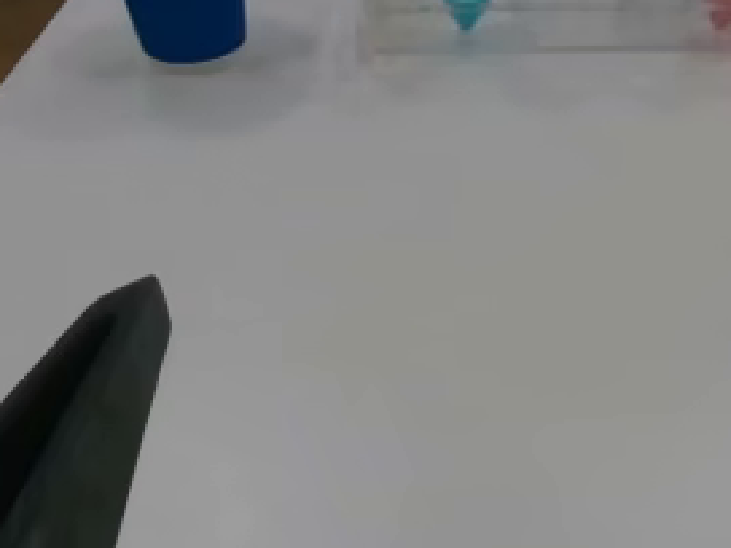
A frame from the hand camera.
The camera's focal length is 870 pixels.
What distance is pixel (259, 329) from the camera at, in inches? Seen from the camera, pixel (259, 329) lies at a depth of 13.3 inches.
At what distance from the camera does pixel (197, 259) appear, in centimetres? The distance from the camera to pixel (197, 259) is 37.3 centimetres.
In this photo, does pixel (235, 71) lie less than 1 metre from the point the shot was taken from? Yes.
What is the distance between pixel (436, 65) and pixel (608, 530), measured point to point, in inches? The distance separating pixel (436, 65) and pixel (608, 530) is roughly 12.4 inches.
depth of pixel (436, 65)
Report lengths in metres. Pixel (436, 65) is at a depth of 0.500 metres.
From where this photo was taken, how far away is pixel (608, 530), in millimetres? Relative to the camera, pixel (608, 530) sits at a depth of 256 millimetres.
